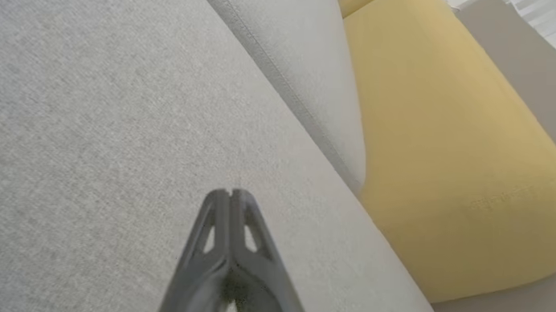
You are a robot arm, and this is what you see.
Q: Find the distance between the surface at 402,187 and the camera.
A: That's 833 mm.
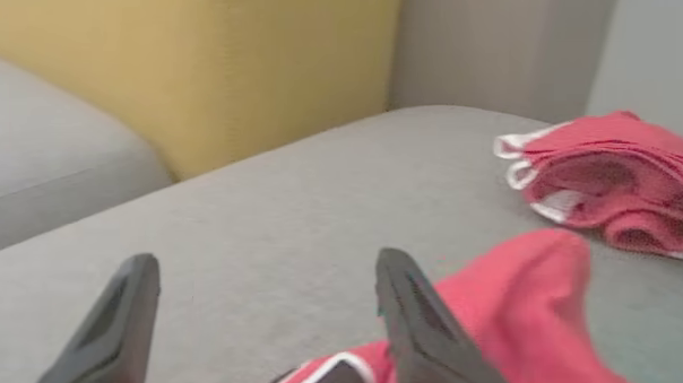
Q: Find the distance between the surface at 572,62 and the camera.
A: That's 721 mm.
